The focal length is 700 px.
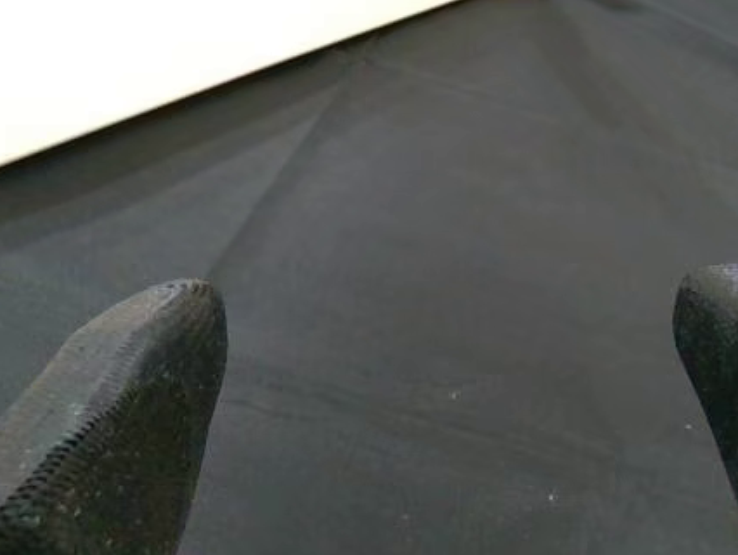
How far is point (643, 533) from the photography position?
0.584ft

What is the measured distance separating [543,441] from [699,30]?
14.92 inches

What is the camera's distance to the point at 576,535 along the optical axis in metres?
0.175

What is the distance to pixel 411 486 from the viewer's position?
0.178 meters

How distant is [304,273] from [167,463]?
0.153 m

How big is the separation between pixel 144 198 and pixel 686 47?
0.356 meters

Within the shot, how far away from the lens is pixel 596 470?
0.191 metres

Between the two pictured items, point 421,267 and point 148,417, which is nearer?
point 148,417

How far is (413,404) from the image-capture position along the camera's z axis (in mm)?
197

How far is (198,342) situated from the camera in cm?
8.9

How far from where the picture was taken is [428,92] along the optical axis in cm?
33.1

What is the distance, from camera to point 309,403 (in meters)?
0.192

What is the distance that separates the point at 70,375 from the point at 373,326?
0.489ft

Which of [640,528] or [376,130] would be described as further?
[376,130]

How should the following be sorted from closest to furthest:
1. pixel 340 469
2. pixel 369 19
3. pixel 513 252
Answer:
pixel 340 469 → pixel 513 252 → pixel 369 19

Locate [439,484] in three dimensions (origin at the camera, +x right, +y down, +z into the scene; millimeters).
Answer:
(18, 52, 180)

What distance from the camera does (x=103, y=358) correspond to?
75 millimetres

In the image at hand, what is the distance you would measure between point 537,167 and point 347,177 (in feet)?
0.281

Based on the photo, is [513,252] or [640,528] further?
[513,252]

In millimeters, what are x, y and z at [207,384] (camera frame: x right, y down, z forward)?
(-21, 14, 93)

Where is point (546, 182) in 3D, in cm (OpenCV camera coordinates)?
(7.4, -4.0, 29.0)

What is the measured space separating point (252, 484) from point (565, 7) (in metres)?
0.388

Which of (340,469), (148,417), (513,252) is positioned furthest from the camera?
(513,252)
